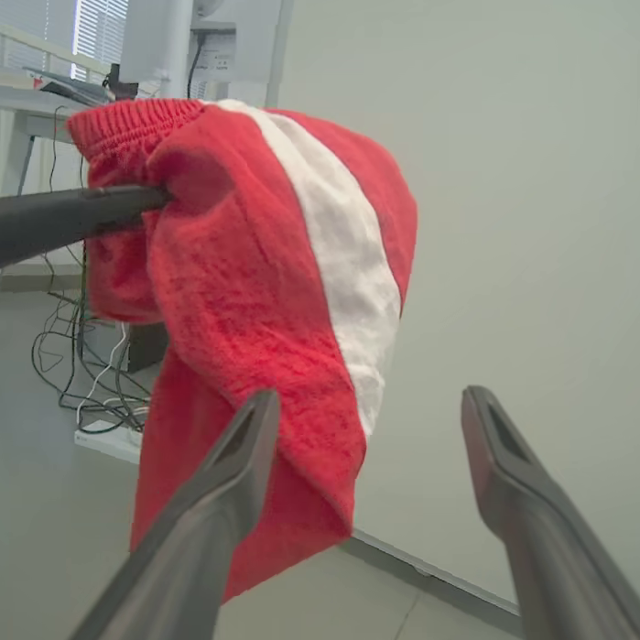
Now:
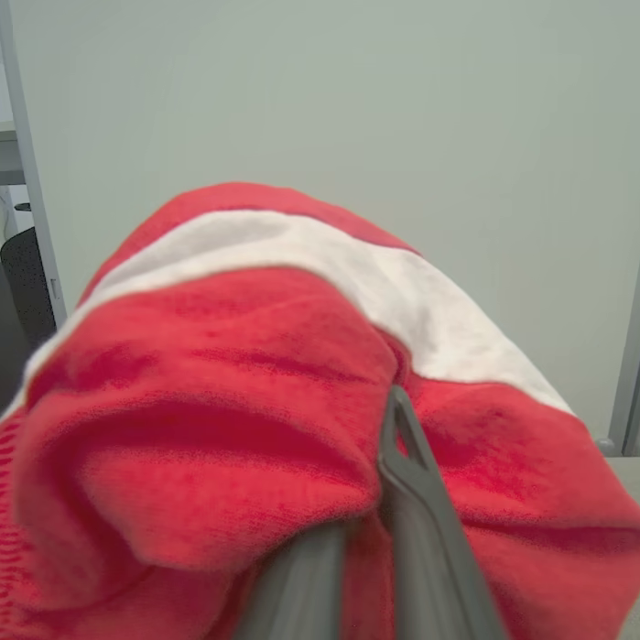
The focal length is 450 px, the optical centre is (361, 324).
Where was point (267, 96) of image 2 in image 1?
[472, 164]
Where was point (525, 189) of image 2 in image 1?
out of view
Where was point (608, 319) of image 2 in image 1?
out of view
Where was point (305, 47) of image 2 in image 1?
[522, 127]
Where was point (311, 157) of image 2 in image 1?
[497, 228]
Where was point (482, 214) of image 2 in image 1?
out of view
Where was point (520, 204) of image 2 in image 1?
out of view
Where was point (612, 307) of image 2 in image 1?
out of view
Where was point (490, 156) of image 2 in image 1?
out of view
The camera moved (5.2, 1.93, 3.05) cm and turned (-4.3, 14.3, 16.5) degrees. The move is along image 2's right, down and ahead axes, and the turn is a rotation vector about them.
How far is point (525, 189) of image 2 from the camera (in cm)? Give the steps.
Match in image 1: out of view, so can't triangulate
Depth ≈ 64.5 cm
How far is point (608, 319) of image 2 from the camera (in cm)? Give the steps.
Match in image 1: out of view, so can't triangulate
Depth ≈ 69.3 cm
